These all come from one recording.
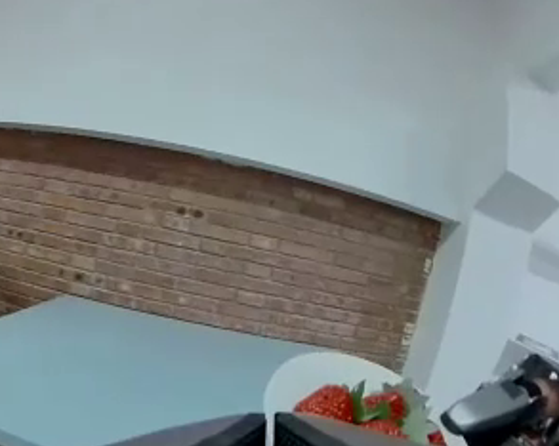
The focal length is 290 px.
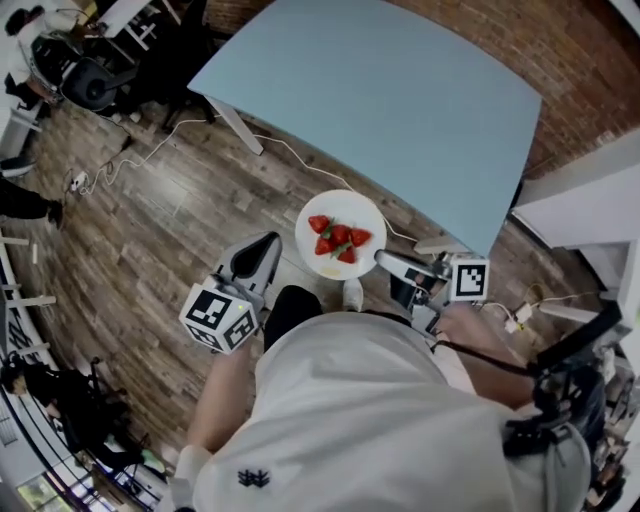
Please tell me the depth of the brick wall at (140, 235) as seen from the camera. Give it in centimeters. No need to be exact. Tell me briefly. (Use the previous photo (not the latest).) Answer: Estimated at 109 cm.
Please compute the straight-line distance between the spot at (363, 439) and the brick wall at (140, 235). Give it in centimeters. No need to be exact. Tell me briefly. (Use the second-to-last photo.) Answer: Straight line: 117 cm.
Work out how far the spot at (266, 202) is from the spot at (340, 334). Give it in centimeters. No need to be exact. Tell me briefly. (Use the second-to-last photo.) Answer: Approximately 64 cm.
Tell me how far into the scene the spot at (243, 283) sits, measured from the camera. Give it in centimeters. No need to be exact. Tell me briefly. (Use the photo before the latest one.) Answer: Roughly 112 cm from the viewpoint.
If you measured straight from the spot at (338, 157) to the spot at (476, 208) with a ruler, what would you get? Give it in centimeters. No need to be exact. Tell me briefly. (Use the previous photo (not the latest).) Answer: Estimated: 63 cm.
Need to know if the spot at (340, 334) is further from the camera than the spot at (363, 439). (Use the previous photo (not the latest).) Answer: Yes.
